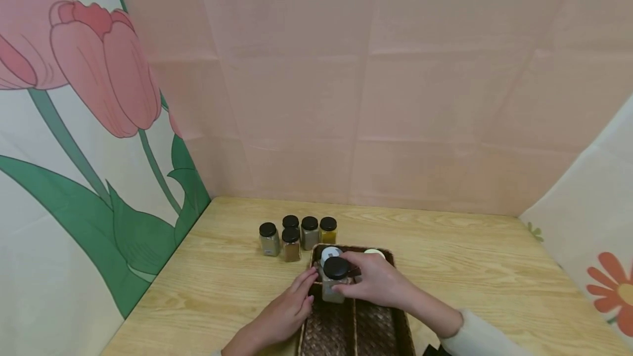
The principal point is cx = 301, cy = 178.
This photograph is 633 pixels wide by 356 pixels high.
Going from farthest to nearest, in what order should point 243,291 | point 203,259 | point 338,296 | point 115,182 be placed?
point 203,259 → point 243,291 → point 115,182 → point 338,296

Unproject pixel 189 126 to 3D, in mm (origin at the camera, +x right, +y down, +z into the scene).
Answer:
(-317, -163, 665)

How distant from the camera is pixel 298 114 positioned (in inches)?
23.84

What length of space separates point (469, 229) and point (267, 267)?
1.988ft

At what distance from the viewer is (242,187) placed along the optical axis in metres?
0.818

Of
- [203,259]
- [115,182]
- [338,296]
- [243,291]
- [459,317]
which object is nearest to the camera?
[459,317]

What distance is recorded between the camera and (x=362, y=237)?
68.9 centimetres

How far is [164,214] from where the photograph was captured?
62.7 centimetres

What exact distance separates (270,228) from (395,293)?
0.334 m

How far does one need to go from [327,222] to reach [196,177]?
1.497 ft

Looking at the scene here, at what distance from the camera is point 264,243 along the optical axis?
2.009 ft

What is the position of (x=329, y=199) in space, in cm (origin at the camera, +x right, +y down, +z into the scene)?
(9.6, 8.0, 80.9)

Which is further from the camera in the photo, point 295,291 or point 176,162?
point 176,162

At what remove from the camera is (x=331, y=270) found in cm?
40.8

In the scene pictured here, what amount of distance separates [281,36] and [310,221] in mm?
467

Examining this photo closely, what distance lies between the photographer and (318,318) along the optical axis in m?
0.505

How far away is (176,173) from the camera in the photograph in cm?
66.5

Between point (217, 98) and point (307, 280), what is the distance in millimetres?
524

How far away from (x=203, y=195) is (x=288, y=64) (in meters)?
0.552

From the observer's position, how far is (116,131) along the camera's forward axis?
1.559 feet

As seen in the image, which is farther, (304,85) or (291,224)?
(291,224)

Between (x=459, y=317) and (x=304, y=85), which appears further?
(x=304, y=85)

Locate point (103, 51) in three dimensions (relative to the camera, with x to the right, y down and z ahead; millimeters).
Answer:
(-371, -263, 439)
